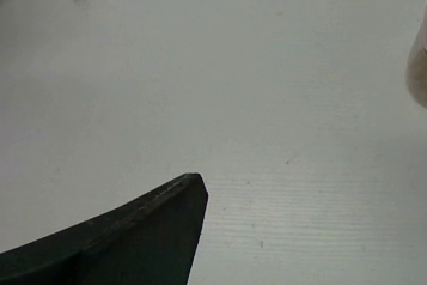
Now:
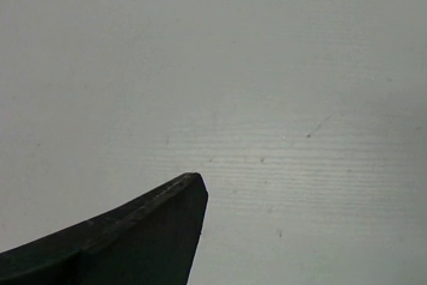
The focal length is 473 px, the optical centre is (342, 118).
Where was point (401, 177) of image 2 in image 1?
[364, 196]
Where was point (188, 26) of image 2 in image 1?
[189, 72]
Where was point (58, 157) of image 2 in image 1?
[74, 180]
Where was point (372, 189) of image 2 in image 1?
[340, 207]
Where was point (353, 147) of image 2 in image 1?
[324, 172]
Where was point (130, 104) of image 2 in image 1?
[138, 136]
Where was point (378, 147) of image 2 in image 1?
[345, 172]
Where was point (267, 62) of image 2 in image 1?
[254, 102]
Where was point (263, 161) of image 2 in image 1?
[249, 183]
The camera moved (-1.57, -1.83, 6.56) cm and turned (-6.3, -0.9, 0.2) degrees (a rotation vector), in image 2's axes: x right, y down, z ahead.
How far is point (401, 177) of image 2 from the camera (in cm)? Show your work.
In image 1: (364, 196)
Lens distortion: small
With the camera's turn undone = (364, 196) rotated by (6.3, 0.9, -0.2) degrees = (371, 143)
Parallax in y = 143 - 177 = -34 px
Pixels from centre = 143 - 118 = 25 px
Depth = (focal length * move down - pixels from centre * move ahead) / parallax = (473 * (-1.83) - 25 * 6.56) / (-34) = (-865.59 - 164) / (-34) = -1029.59 / (-34) = 30.3 cm
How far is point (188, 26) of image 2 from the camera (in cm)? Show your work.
In image 1: (189, 72)
Lens distortion: small
With the camera's turn undone = (189, 72) rotated by (6.3, 0.9, -0.2) degrees = (194, 20)
Parallax in x = 194 - 188 = 6 px, too small to triangulate
Depth ≈ 35.1 cm
